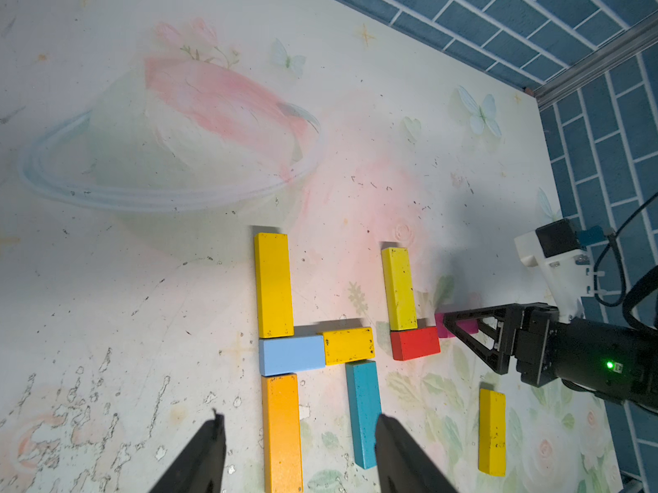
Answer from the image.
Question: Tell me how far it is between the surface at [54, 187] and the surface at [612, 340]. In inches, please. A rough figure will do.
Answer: 18

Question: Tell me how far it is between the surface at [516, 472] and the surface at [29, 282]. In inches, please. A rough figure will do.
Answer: 22

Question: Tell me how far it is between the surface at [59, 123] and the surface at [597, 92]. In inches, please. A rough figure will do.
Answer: 33

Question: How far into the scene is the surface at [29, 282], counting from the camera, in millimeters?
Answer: 173

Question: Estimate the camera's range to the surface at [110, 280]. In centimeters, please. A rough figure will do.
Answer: 20

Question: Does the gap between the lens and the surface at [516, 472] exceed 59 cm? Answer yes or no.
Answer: No

